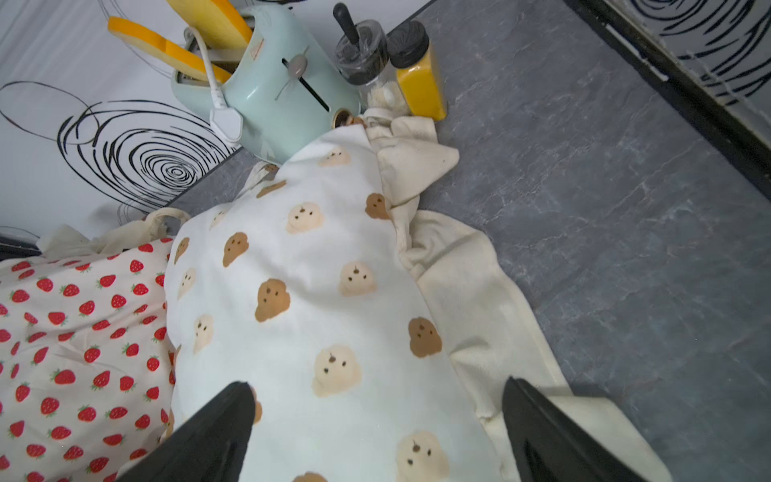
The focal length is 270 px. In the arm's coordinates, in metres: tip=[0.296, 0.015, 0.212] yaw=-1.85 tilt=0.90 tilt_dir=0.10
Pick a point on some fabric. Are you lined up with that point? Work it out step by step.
Fabric: pixel (298, 310)
Spot straight below the gripper: (461, 366)
Offset right in the image ≈ -0.124 m
Offset up in the image ≈ 0.042 m
Image right, in the arm's axes = (cos(yaw), sin(yaw)) = (cos(-1.85), sin(-1.85)) = (-0.276, -0.961)
Image up, in the arm's axes = (-sin(yaw), cos(yaw)) = (0.961, -0.276)
Move = offset right × image right + offset up × image up = -0.124 × (-0.276, -0.961) + 0.042 × (0.961, -0.276) = (0.075, 0.108) m
Goal = tip + move = (0.296, 0.015) + (0.075, 0.108) = (0.371, 0.123) m
Length of the move = √(0.075² + 0.108²) = 0.131 m
Lined up (within 0.02 m)? 0.131 ≥ 0.02, so no
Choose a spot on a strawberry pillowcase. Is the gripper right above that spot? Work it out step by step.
Strawberry pillowcase: pixel (86, 352)
Spot straight below the gripper: (461, 366)
Offset right in the image ≈ -0.444 m
Offset up in the image ≈ 0.006 m
Image right, in the arm's axes = (cos(yaw), sin(yaw)) = (cos(-1.85), sin(-1.85)) = (-0.276, -0.961)
Image up, in the arm's axes = (-sin(yaw), cos(yaw)) = (0.961, -0.276)
Move = offset right × image right + offset up × image up = -0.444 × (-0.276, -0.961) + 0.006 × (0.961, -0.276) = (0.128, 0.425) m
Goal = tip + move = (0.296, 0.015) + (0.128, 0.425) = (0.424, 0.440) m
Length of the move = √(0.128² + 0.425²) = 0.444 m
Lined up (within 0.02 m)? 0.444 ≥ 0.02, so no
